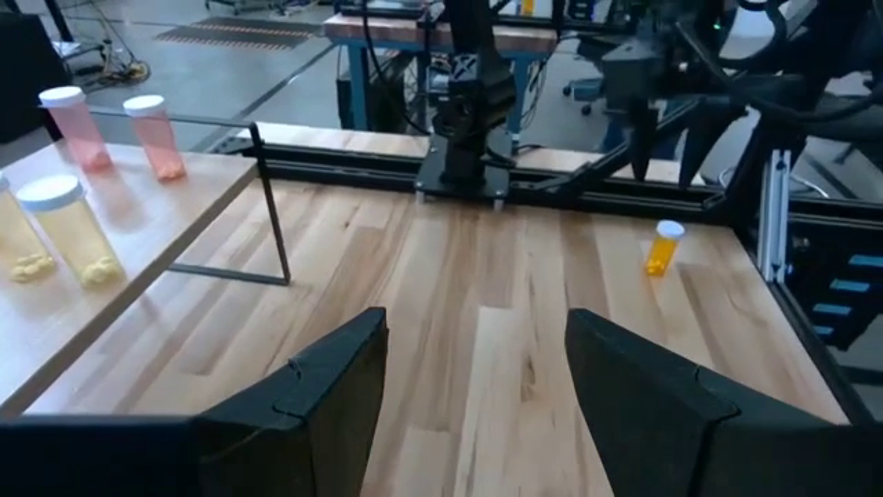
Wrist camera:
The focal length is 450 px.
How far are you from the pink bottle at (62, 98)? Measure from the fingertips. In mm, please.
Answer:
394 mm
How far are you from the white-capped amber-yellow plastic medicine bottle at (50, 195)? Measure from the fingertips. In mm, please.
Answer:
246 mm
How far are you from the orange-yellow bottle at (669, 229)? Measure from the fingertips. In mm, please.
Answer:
431 mm
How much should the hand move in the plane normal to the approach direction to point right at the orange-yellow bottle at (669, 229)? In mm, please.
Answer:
228 mm to the right; 84 mm down
